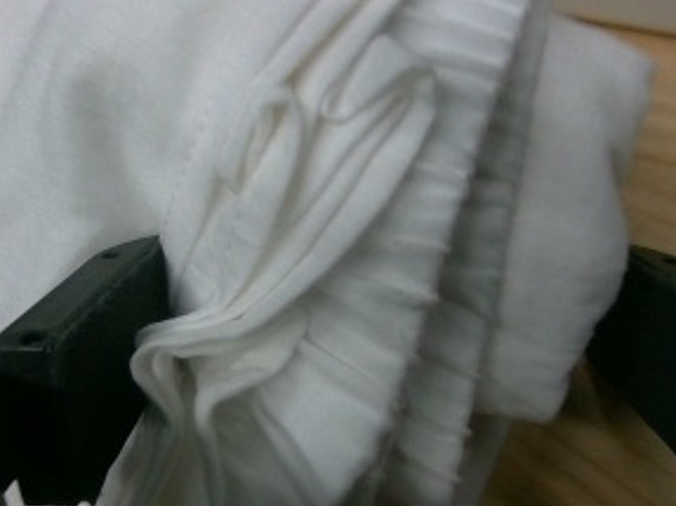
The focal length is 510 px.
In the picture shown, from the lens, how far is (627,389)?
0.265 feet

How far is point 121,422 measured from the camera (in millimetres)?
73

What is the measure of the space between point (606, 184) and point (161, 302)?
71 mm

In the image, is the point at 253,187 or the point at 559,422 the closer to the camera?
the point at 253,187

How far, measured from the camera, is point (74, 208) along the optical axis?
87 millimetres

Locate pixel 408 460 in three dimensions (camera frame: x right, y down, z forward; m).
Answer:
(0.010, 0.029, 0.071)

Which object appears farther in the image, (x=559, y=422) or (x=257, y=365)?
(x=559, y=422)

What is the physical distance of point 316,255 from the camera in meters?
0.066

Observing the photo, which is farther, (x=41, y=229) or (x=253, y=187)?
(x=41, y=229)

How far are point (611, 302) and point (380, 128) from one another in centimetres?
4.5

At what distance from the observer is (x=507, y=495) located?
9.4 cm

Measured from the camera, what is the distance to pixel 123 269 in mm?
75

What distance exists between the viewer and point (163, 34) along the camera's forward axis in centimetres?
7.8

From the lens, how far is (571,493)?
92 millimetres

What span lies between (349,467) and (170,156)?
2.10 inches

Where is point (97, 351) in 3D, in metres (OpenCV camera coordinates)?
(-0.032, 0.013, 0.067)

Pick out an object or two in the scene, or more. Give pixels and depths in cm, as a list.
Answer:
- cloth (349, 255): 6.8 cm

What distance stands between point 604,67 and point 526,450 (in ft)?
0.226
